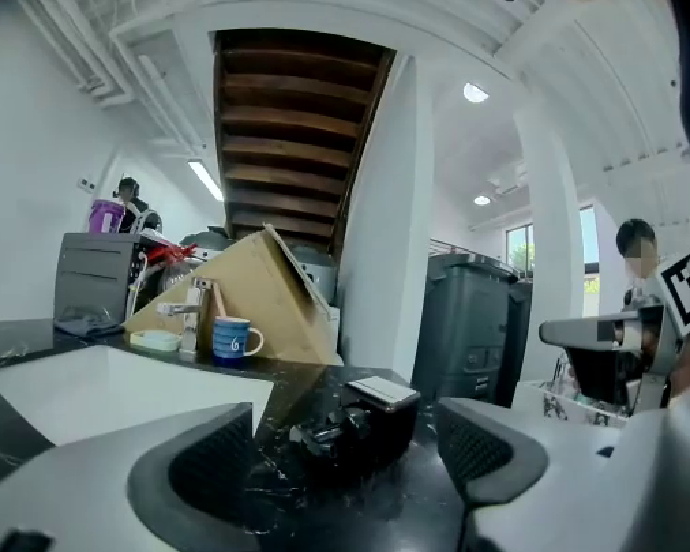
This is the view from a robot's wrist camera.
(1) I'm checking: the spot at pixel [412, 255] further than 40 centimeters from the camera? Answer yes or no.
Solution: yes
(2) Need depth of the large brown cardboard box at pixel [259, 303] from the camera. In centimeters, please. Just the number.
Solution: 45.5
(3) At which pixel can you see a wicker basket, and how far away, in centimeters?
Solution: not found
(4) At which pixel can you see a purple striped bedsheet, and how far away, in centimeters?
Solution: not in this picture
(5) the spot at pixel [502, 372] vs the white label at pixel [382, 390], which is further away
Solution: spot at pixel [502, 372]
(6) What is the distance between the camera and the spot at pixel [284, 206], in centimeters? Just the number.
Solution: 206.0
